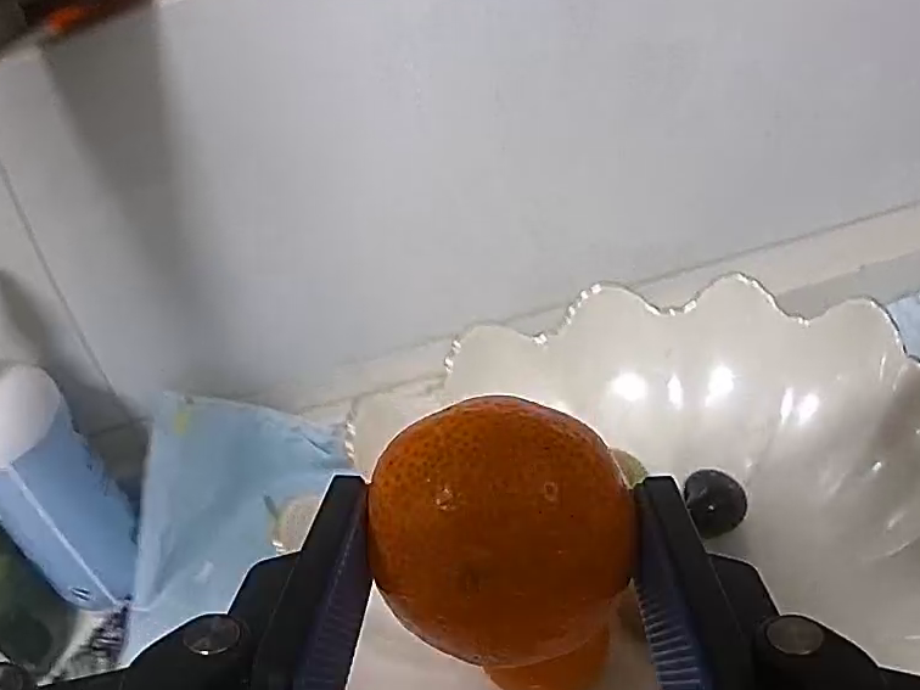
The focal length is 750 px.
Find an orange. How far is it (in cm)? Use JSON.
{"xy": [499, 531], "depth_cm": 10.2}
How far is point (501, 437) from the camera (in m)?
0.11
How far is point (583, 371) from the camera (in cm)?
33.8
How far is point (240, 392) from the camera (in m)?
0.34
